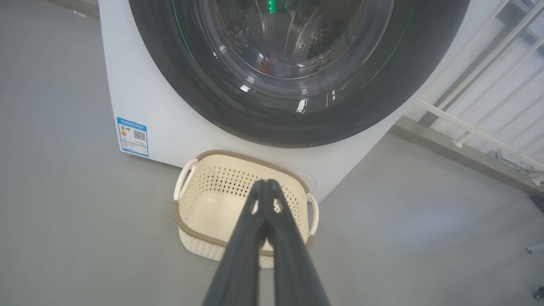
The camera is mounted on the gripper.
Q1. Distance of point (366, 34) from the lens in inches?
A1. 12.6 inches

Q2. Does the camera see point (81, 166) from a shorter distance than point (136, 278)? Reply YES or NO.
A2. NO

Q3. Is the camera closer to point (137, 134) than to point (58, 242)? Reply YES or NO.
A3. NO

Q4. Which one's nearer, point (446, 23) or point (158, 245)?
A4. Point (446, 23)

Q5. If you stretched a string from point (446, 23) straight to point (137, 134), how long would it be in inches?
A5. 23.7 inches

